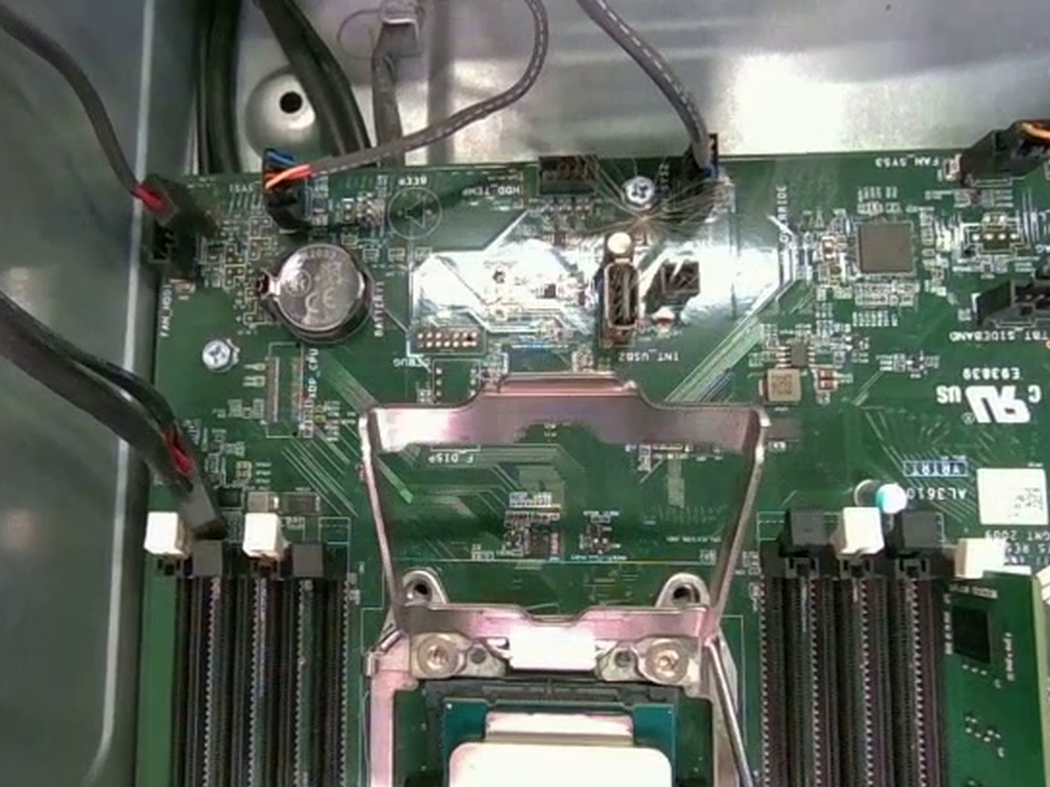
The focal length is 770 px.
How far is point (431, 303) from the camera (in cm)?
17.2
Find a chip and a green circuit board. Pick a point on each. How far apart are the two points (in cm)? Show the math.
Chip: pixel (886, 242), depth ≈ 16.3 cm
Green circuit board: pixel (809, 286), depth ≈ 16.4 cm
Gap across the image ≈ 1.9 cm
Depth gap = 16.4 − 16.3 = 0.1 cm
Straight-line distance = √(gap across the image² + depth gap²) = √(1.9² + 0.1²) = 1.9 cm
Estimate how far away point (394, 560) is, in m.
0.166
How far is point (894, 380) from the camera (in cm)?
16.0
